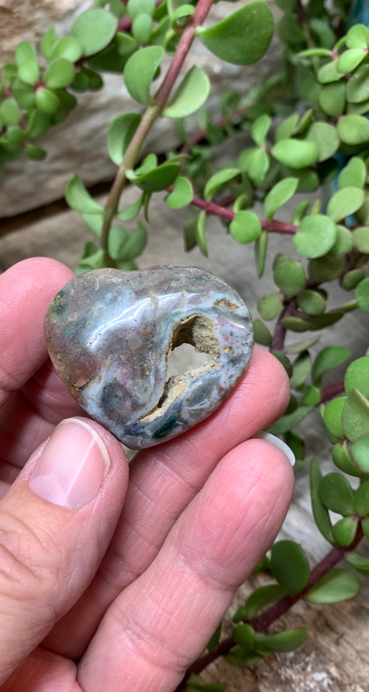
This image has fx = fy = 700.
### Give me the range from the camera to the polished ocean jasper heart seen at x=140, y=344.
0.140 meters.

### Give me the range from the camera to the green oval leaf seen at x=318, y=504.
0.145 meters.

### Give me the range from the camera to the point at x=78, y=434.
0.135 meters.

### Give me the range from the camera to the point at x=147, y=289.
0.141 meters.

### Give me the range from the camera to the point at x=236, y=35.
0.147 meters.

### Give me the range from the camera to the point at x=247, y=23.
0.145 meters.

